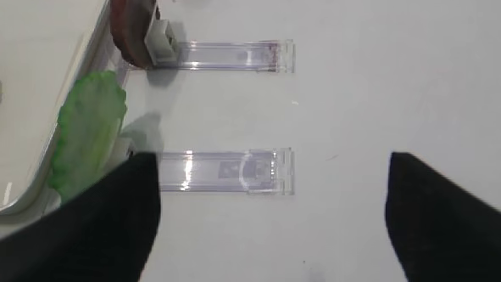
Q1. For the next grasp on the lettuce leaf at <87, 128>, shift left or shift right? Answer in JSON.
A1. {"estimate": "left"}

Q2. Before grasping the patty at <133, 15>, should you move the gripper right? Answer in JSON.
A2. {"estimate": false}

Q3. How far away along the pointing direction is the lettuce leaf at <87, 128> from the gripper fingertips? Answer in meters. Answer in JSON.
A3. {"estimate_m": 0.15}

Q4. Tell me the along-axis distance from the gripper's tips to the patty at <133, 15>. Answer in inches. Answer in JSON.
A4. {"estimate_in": 10}

